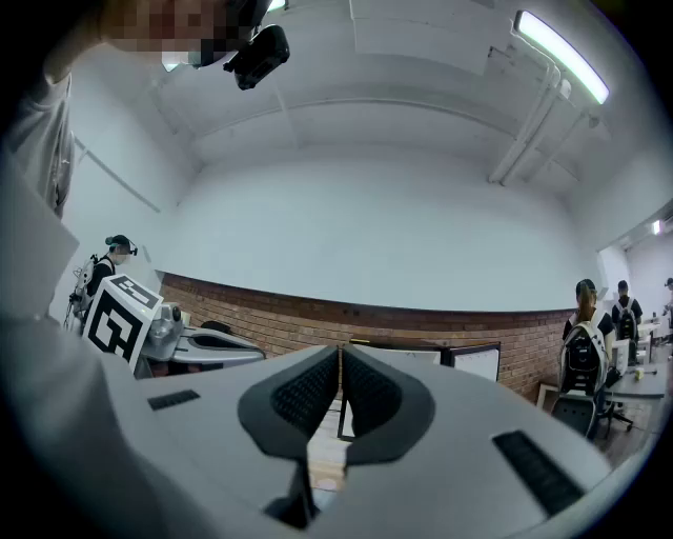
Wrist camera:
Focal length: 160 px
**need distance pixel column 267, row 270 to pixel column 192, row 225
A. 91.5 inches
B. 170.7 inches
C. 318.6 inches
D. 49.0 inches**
D. 49.0 inches

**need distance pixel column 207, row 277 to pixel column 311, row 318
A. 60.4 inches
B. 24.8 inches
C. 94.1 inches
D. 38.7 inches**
D. 38.7 inches

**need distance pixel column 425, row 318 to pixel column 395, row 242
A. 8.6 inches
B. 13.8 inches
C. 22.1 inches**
C. 22.1 inches

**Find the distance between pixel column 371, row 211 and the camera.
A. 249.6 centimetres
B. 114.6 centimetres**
B. 114.6 centimetres

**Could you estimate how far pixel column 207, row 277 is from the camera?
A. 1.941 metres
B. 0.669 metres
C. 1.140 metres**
C. 1.140 metres

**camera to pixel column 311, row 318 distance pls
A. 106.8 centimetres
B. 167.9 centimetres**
A. 106.8 centimetres

